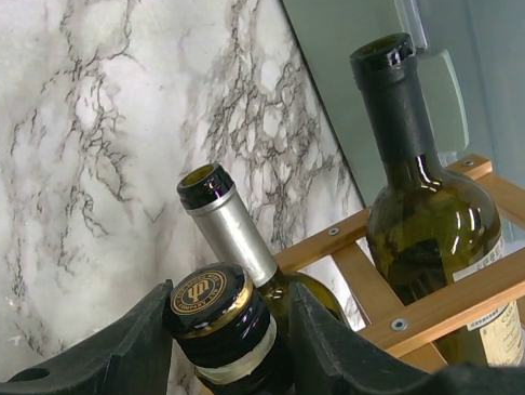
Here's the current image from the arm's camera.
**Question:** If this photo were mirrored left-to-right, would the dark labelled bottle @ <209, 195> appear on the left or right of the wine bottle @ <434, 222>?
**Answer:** Right

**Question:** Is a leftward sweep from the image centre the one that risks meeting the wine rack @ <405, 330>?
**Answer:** No

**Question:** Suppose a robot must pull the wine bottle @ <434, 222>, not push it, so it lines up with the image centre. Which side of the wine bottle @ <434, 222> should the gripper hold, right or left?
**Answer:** Left

